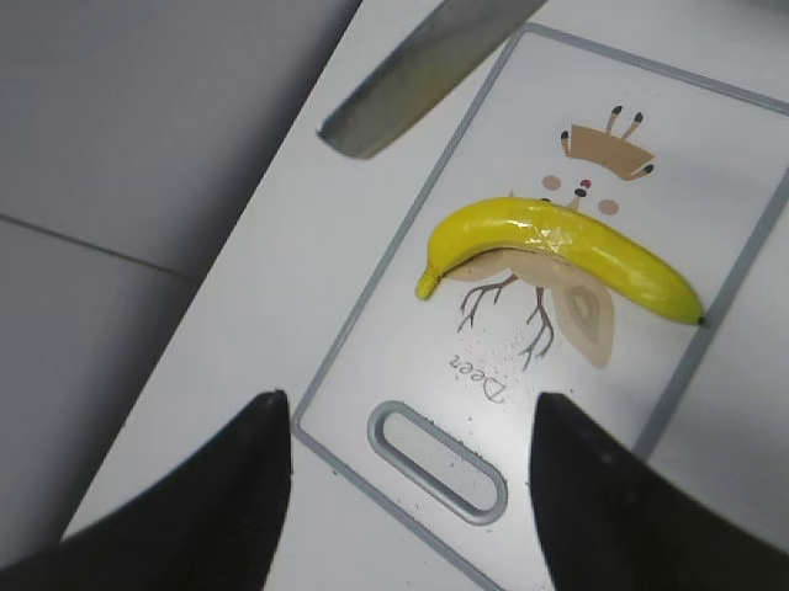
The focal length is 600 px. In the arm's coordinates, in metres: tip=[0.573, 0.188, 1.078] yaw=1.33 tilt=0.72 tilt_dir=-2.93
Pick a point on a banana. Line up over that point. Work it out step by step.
Banana: at (502, 222)
Spot straight below the gripper: (570, 449)
Error right in the picture ≈ -0.030 m
Error up in the picture ≈ 0.145 m
Picture right, in the arm's axes = (cos(yaw), sin(yaw)) = (cos(1.33), sin(1.33)) = (0.238, 0.971)
Picture up, in the arm's axes = (-sin(yaw), cos(yaw)) = (-0.971, 0.238)
Move = error right × picture right + error up × picture up = -0.030 × (0.238, 0.971) + 0.145 × (-0.971, 0.238) = (-0.148, 0.005) m
Target = tip + move = (0.573, 0.188) + (-0.148, 0.005) = (0.425, 0.193) m
Distance to move = √((-0.148)² + 0.005²) = 0.148 m
Lined up already (within 0.02 m)? 0.148 ≥ 0.02, so no
